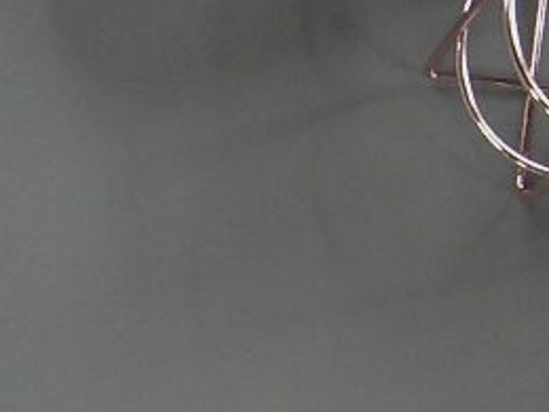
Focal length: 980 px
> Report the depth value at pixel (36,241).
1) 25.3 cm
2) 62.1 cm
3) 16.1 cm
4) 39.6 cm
4)
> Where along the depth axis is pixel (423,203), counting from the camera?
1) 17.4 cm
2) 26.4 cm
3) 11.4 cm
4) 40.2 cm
4)
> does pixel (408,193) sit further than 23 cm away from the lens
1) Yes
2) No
1)
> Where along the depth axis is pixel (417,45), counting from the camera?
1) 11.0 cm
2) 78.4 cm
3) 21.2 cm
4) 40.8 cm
4)
